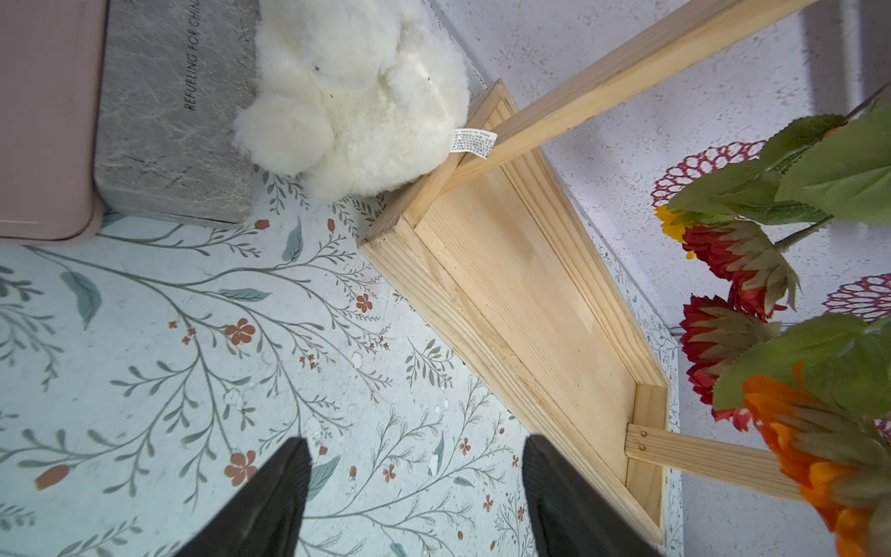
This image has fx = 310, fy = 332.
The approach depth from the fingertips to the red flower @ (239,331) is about 98 millimetres.
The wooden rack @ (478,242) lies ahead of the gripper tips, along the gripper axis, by 257 millimetres.
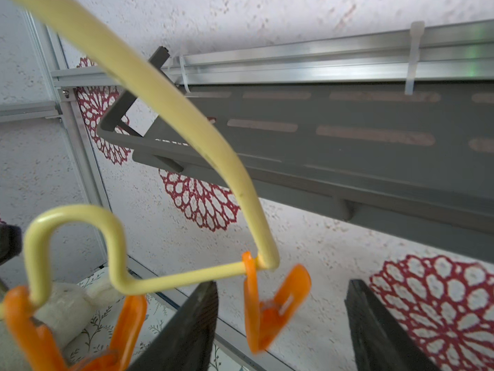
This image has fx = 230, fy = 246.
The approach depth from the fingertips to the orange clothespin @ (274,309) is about 17 millimetres.
